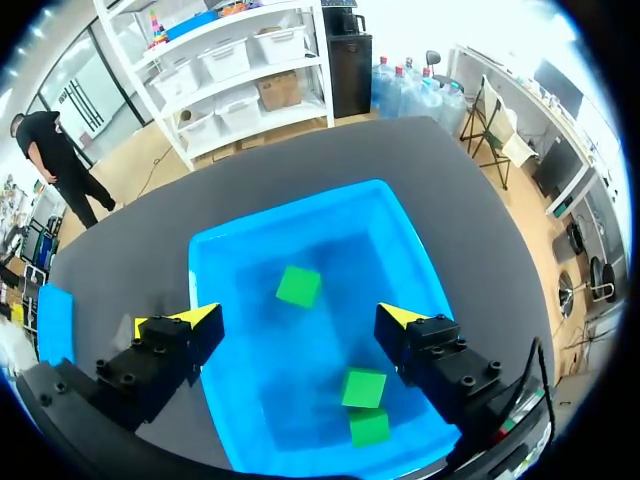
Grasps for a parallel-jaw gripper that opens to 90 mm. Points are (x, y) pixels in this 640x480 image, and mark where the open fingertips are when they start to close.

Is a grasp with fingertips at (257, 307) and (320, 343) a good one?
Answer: No

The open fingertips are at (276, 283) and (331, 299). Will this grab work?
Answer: Yes

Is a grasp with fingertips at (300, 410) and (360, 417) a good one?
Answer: No

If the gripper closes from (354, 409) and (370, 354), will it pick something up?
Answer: Yes

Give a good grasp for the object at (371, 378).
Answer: [[330, 378], [389, 384]]

